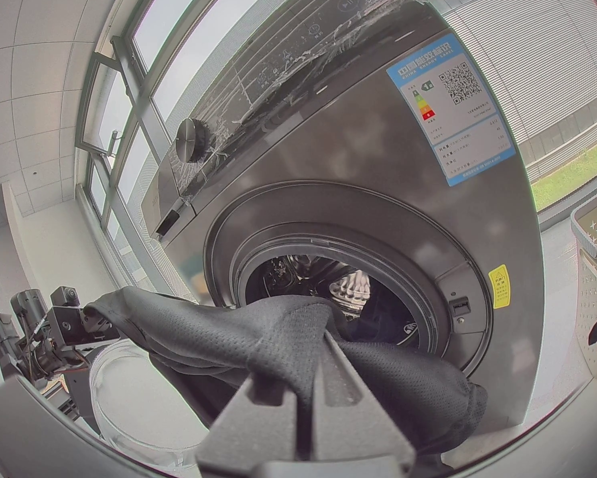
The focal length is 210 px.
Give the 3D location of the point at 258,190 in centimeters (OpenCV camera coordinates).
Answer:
(-4.6, -5.6, 23.4)

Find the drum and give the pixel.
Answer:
[362,310]

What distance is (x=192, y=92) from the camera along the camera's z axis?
1105mm

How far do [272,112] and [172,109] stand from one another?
1631 millimetres

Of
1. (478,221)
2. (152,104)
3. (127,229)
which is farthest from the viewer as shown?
(127,229)

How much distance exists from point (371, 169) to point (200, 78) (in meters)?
1.48

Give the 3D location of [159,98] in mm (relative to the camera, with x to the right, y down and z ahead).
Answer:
(-1116, -1084, 1235)

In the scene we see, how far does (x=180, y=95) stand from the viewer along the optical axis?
1.15 m

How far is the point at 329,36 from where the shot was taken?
0.12m

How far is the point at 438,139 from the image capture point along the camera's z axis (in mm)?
134

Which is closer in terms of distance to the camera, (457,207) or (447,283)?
(457,207)

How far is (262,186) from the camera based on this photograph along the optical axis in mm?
230

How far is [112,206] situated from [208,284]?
2.85 meters

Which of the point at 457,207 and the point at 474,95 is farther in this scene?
the point at 457,207

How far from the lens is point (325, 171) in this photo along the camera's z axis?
190mm

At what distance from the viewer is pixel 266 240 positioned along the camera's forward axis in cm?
27.7

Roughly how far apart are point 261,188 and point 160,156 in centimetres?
146.8

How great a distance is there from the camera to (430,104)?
12.5cm
